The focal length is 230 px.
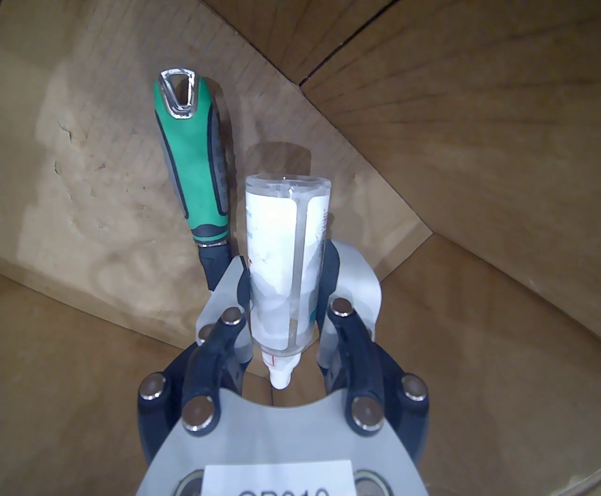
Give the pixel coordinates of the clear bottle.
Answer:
(281,220)

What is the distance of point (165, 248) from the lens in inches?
6.06

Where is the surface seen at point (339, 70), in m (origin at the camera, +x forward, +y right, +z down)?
(0.071, 0.015, -0.059)

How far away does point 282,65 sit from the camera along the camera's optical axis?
10.3 cm

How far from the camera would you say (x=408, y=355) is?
0.480 ft

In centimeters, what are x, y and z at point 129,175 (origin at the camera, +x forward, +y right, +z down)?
(12.8, -9.5, -4.3)

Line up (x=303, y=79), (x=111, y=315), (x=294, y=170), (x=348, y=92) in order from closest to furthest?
(x=348, y=92) < (x=303, y=79) < (x=294, y=170) < (x=111, y=315)

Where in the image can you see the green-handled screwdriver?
(192,155)

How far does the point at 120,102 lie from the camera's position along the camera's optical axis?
0.11 m

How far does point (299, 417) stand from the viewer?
0.06 metres

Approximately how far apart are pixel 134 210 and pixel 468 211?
0.592ft

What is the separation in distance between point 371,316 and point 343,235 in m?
0.09

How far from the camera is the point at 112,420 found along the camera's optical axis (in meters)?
0.14

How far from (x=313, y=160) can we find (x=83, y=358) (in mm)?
202

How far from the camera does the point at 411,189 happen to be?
12.5 centimetres

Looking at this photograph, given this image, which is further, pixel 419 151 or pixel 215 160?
pixel 215 160

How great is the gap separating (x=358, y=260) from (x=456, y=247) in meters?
0.10

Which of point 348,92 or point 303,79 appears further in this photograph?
point 303,79

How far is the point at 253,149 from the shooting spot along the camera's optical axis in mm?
130
